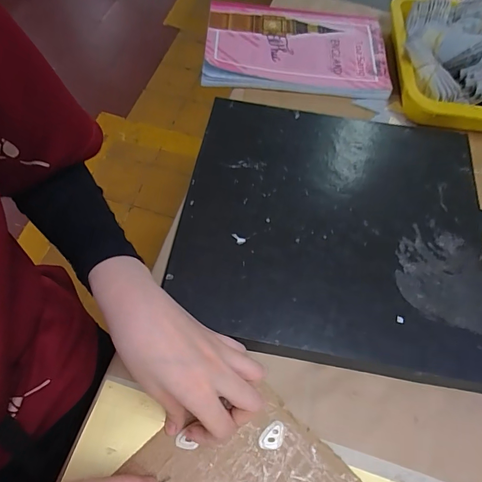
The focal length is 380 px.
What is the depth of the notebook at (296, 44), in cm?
53.4
